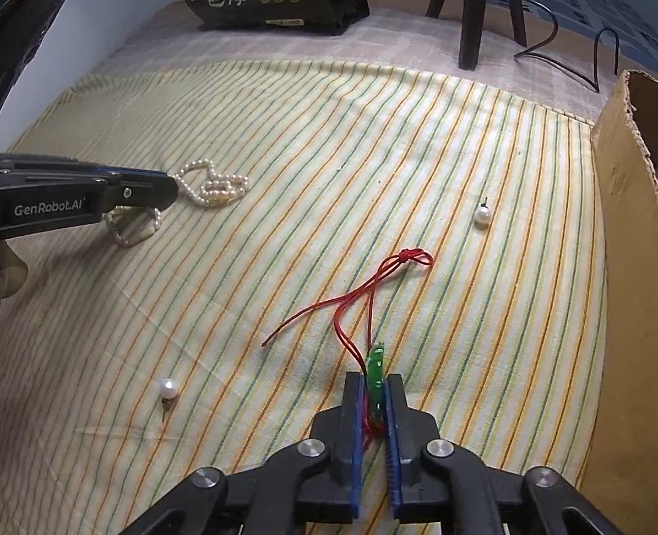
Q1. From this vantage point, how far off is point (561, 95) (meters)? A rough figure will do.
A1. 0.20 metres

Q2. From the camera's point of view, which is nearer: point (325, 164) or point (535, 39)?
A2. point (325, 164)

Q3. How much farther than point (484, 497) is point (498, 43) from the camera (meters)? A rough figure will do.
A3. 0.20 metres

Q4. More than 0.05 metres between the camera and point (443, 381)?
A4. yep

